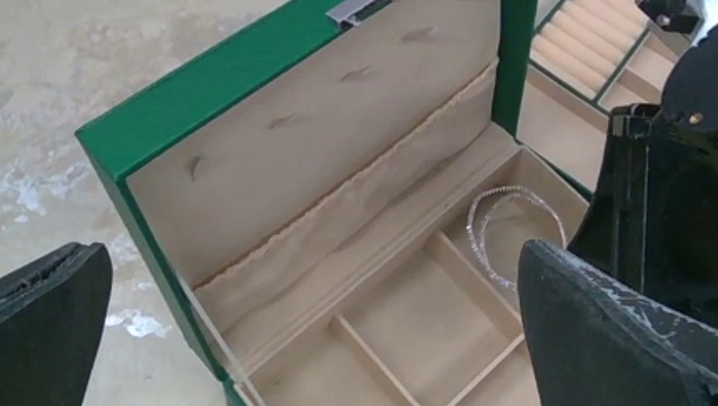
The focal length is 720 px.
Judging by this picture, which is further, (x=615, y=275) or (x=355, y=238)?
(x=355, y=238)

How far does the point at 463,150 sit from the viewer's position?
437mm

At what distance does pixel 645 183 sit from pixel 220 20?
13.50 inches

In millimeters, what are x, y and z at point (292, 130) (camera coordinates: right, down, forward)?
(-29, -31, 306)

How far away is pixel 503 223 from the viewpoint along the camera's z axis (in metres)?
0.479

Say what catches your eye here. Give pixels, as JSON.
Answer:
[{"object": "silver hoop", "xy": [502, 233]}]

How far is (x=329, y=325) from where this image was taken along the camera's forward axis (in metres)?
0.429

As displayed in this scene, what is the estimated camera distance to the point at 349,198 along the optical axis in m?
0.371

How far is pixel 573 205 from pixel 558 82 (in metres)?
0.113

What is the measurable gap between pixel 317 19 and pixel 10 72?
1.046ft

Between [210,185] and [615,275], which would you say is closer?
[210,185]

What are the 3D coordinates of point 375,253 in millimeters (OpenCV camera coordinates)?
(9, 27, 401)

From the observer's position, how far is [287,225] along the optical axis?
352 millimetres

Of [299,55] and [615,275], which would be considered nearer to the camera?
[299,55]

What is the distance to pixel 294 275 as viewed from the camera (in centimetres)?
37.8

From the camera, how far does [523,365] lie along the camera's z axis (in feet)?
1.451

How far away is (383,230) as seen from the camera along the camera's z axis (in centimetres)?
40.8

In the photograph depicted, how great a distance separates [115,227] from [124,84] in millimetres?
108
